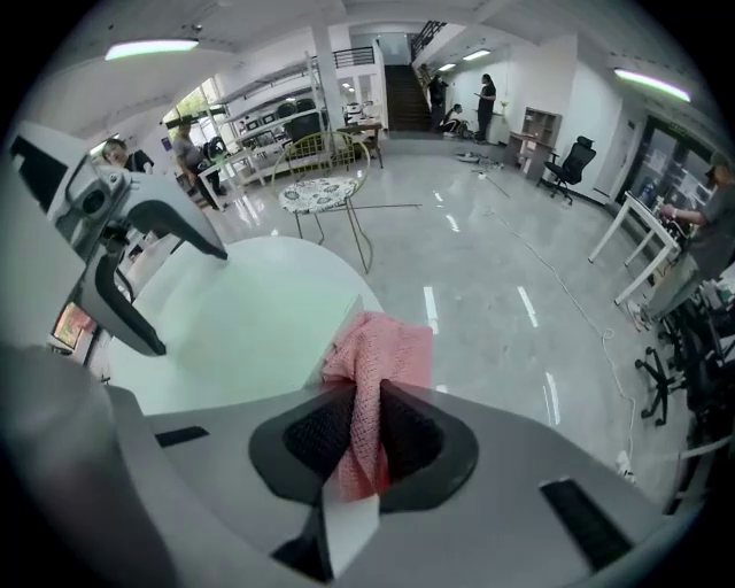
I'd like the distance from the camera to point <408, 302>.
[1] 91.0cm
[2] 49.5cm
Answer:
1
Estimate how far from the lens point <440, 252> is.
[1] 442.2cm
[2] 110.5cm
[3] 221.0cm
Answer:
2
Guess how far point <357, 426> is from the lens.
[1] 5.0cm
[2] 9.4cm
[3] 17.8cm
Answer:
2
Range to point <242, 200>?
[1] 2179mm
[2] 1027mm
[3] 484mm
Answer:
1
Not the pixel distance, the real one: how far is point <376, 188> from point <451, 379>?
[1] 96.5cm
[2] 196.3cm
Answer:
2
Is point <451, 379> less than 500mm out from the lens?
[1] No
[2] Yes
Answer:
1
